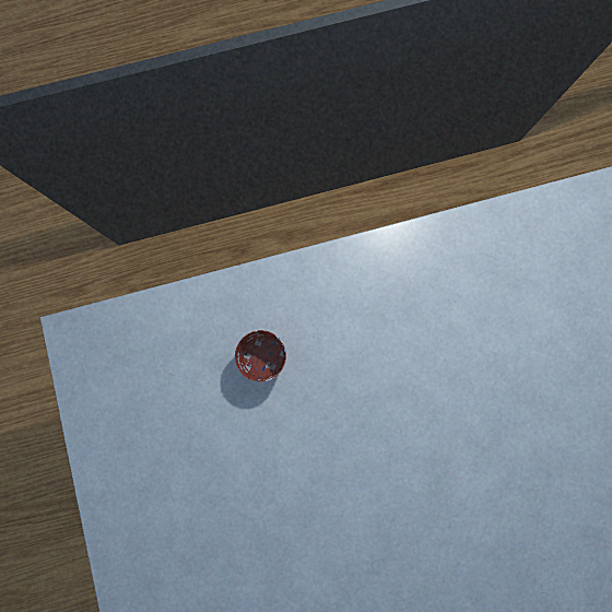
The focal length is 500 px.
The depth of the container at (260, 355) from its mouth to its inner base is 64 millimetres.
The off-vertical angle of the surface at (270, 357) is 90 deg.
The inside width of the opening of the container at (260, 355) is 90 millimetres.
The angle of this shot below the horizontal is 83 deg.
